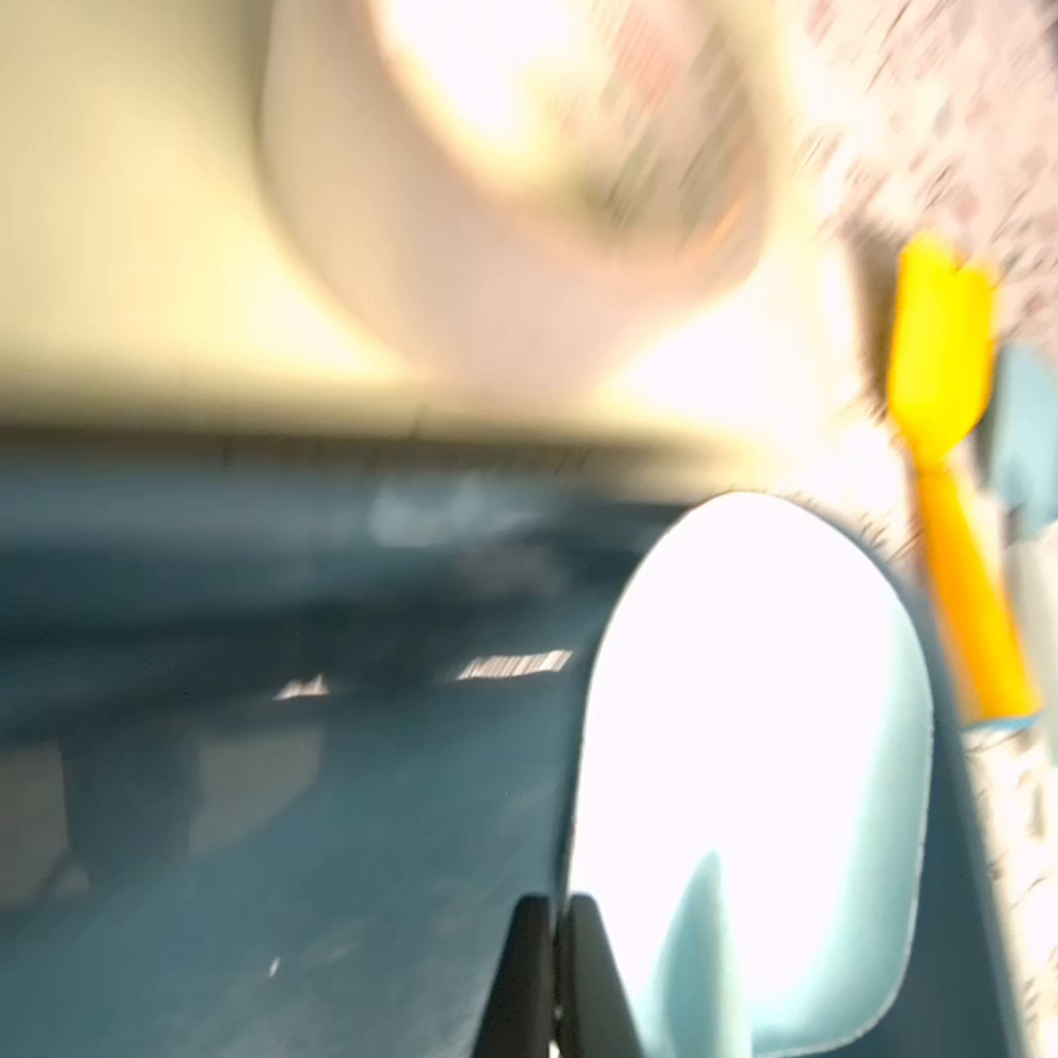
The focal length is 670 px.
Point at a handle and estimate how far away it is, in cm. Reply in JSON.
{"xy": [999, 691], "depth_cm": 25.6}
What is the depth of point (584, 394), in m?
0.151
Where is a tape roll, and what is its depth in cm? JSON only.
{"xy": [517, 150], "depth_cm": 16.4}
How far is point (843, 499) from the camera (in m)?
0.270
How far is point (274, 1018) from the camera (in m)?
0.138
